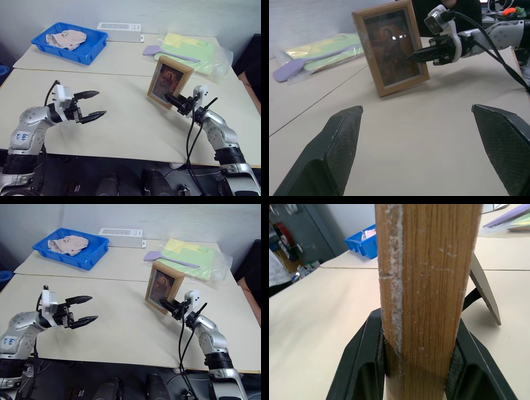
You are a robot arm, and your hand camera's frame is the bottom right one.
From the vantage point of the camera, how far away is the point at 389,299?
0.057 metres

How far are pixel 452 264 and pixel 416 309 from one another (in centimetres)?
1.9

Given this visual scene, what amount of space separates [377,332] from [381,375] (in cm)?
1.7

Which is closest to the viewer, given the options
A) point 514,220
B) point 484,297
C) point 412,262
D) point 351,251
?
point 412,262

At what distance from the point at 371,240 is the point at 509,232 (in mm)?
328

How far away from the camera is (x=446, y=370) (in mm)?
66

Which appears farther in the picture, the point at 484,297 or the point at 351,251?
the point at 351,251

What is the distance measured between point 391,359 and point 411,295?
0.093ft

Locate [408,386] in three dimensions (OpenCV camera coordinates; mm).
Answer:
(5, 37, 69)

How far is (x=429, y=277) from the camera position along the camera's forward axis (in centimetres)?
5.4

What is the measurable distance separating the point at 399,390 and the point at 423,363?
0.020 meters

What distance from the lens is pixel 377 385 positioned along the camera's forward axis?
60 mm

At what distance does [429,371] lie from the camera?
65mm

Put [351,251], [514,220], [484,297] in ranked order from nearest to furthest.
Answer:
1. [484,297]
2. [514,220]
3. [351,251]

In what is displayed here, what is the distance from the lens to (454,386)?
6.3cm

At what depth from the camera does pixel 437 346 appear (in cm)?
6.0

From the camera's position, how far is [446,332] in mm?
59

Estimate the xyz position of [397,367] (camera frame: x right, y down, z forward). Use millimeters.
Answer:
(0, 27, 65)

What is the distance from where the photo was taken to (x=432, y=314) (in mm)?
57

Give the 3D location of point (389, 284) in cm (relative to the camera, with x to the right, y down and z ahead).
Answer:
(-0.3, -0.6, 5.6)

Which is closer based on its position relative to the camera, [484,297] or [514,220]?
[484,297]

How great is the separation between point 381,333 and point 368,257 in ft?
1.480
